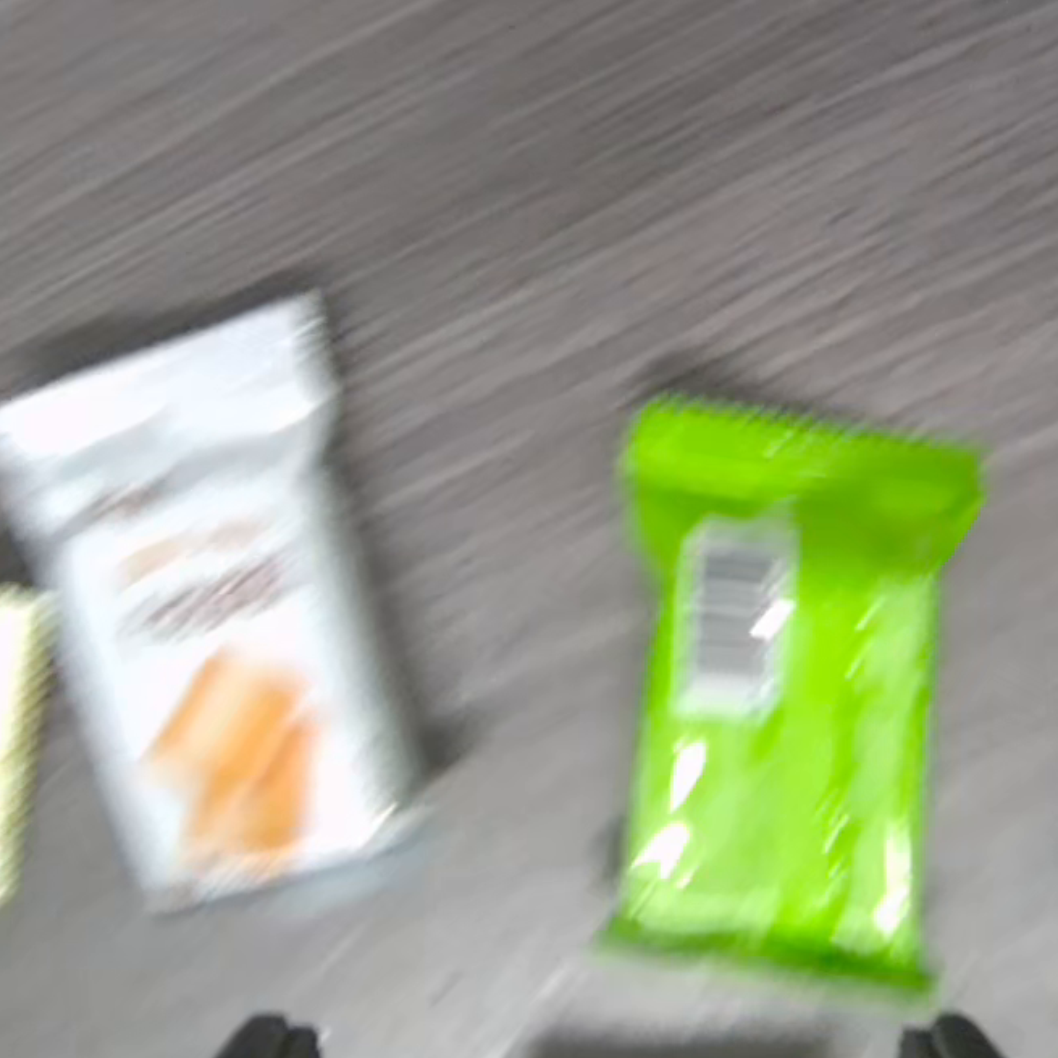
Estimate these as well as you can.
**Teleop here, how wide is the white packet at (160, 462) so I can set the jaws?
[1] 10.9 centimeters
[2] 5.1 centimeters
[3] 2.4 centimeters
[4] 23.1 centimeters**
2

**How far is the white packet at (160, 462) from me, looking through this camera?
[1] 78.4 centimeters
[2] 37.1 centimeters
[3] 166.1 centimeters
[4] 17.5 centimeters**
4

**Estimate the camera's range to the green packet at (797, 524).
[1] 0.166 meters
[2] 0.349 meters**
1

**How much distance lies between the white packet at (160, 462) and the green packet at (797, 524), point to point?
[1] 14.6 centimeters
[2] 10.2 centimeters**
2

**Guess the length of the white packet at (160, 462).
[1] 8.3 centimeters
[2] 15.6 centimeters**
1

